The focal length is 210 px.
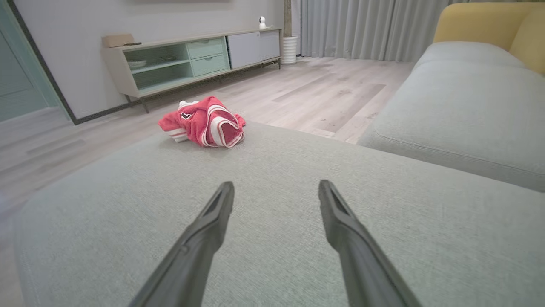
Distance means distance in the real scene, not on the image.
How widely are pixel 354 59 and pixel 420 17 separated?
36.59 inches

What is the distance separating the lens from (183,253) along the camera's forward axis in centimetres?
6.7

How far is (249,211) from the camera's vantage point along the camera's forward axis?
0.260 metres

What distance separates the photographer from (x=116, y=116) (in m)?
1.777

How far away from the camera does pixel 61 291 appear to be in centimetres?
21.7

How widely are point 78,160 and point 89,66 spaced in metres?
0.966

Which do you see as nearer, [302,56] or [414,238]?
[414,238]

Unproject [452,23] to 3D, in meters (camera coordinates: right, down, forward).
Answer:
(1.691, -1.386, 1.869)

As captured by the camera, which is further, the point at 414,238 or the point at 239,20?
the point at 239,20

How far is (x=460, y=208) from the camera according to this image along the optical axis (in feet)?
0.786

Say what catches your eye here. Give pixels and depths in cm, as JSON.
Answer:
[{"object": "garment", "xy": [205, 122], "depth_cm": 40.4}]

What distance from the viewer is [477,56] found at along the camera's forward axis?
46.00 inches

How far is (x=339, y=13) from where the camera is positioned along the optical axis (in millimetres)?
3146

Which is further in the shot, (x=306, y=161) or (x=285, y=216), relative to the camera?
(x=306, y=161)

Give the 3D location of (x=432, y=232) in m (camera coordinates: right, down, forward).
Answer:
(0.166, 0.064, 0.214)

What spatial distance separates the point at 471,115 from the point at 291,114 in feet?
3.712

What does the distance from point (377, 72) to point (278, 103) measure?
1500 millimetres

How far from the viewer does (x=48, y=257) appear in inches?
10.00
